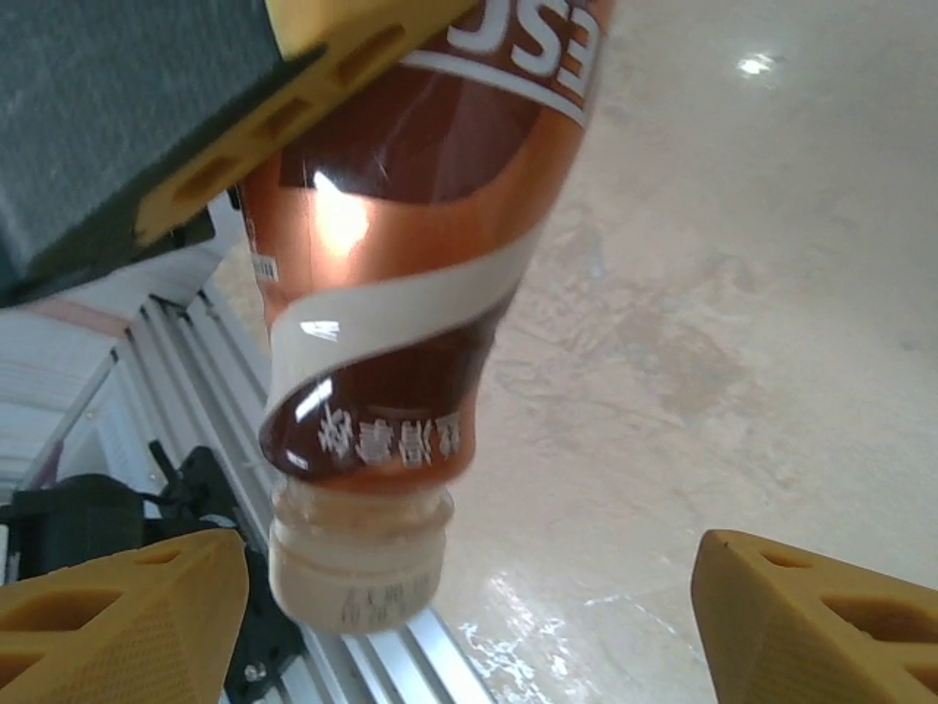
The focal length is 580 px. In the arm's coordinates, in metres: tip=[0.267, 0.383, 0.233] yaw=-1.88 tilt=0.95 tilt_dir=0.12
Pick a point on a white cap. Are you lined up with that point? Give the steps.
White cap: at (333, 585)
Going straight down, the gripper lands at: (708, 564)
Gap right in the picture ~ -0.021 m
Gap up in the picture ~ -0.004 m
Picture right, in the arm's axes = (cos(yaw), sin(yaw)) = (cos(-1.88), sin(-1.88)) = (-0.304, -0.953)
Picture up, in the arm's axes = (-sin(yaw), cos(yaw)) = (0.953, -0.304)
Move = gap right * picture right + gap up * picture up = -0.021 * (-0.304, -0.953) + (-0.004) * (0.953, -0.304) = (0.003, 0.021) m
New position = tip + move = (0.267, 0.383) + (0.003, 0.021) = (0.270, 0.404) m
Distance to move = sqrt(0.003**2 + 0.021**2) = 0.021 m
Lined up (within 0.02 m)? 0.021 >= 0.02, so no
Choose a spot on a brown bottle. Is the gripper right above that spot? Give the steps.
Brown bottle: at (392, 220)
Going straight down, the gripper lands at: (708, 564)
Gap right in the picture ~ 0.009 m (measured parallel to the ground, though from here the point appears left of the landing spot)
Gap up in the picture ~ 0.042 m
Picture right, in the arm's axes = (cos(yaw), sin(yaw)) = (cos(-1.88), sin(-1.88)) = (-0.304, -0.953)
Picture up, in the arm's axes = (-sin(yaw), cos(yaw)) = (0.953, -0.304)
Move = gap right * picture right + gap up * picture up = 0.009 * (-0.304, -0.953) + 0.042 * (0.953, -0.304) = (0.037, -0.021) m
New position = tip + move = (0.267, 0.383) + (0.037, -0.021) = (0.304, 0.362) m
Distance to move = sqrt(0.037**2 + (-0.021)**2) = 0.043 m
Lined up (within 0.02 m)? 0.043 >= 0.02, so no
